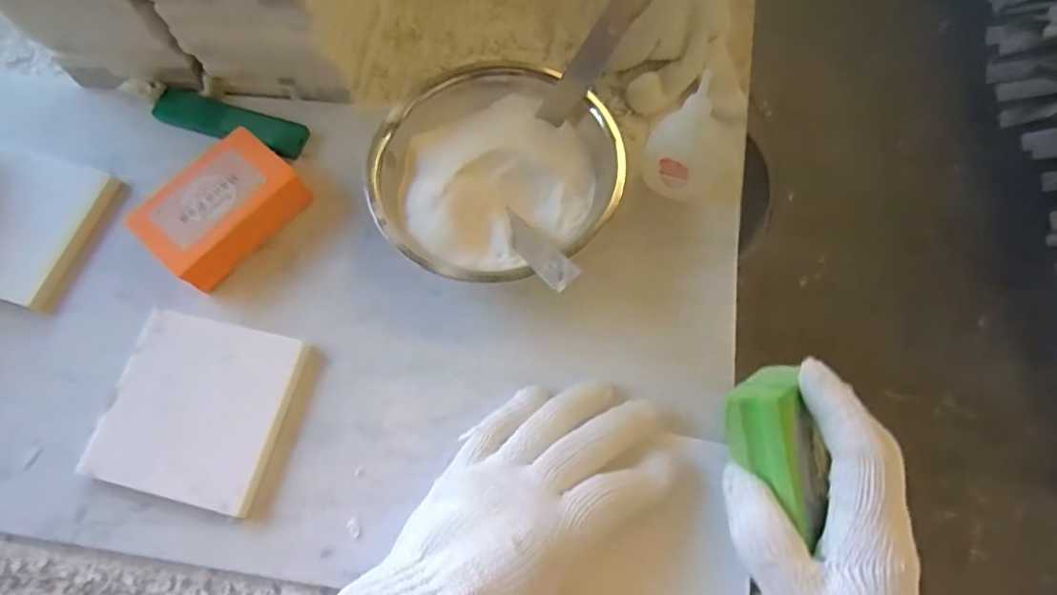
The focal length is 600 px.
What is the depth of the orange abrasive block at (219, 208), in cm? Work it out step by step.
Opposite edges: (159, 260), (278, 155)
Physical size ≈ 10.2 cm
Size in the image = √((278 − 159)² + (260 − 155)²) = 159 px
Depth = focal length × physical size / size in the image = 600 × 10.2 / 159 = 38.5 cm
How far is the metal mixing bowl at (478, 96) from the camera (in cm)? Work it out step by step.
Opposite edges: (364, 171), (627, 171)
Physical size ≈ 16.5 cm
Size in the image = 627 − 364 = 263 px
Depth = focal length × physical size / size in the image = 600 × 16.5 / 263 = 37.6 cm
